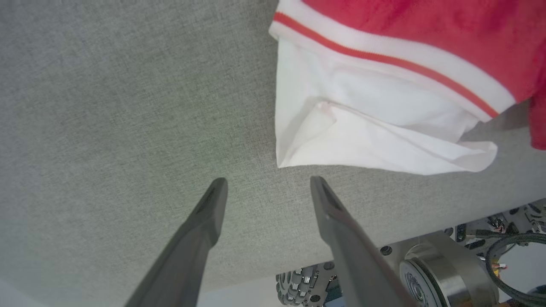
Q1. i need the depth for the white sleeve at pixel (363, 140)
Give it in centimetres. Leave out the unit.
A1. 12.7

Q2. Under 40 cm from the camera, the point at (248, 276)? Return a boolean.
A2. true

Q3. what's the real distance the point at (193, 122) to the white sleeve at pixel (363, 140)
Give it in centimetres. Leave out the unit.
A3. 10.8

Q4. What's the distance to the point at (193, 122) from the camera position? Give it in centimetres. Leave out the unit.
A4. 13.7

